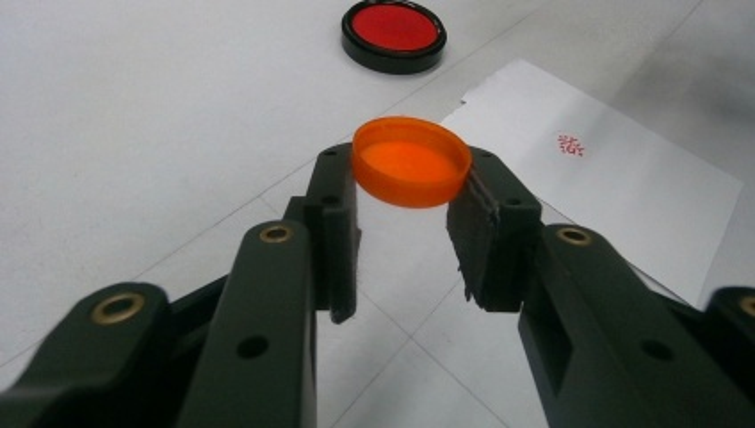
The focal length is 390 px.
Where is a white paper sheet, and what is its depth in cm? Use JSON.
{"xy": [622, 181], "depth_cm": 20.9}
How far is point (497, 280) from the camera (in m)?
0.086
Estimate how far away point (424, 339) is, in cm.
14.7
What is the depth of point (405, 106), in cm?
22.3
